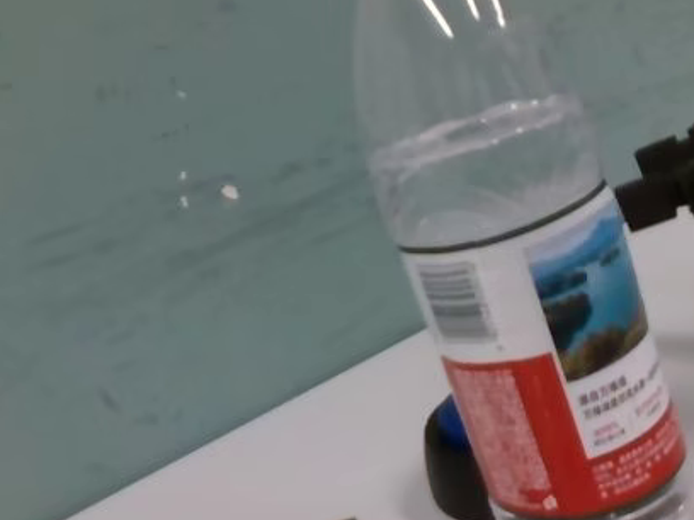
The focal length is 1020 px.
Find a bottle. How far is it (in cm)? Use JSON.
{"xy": [499, 208], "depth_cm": 27.6}
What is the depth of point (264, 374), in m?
0.584
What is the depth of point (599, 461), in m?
0.296
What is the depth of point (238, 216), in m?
0.565
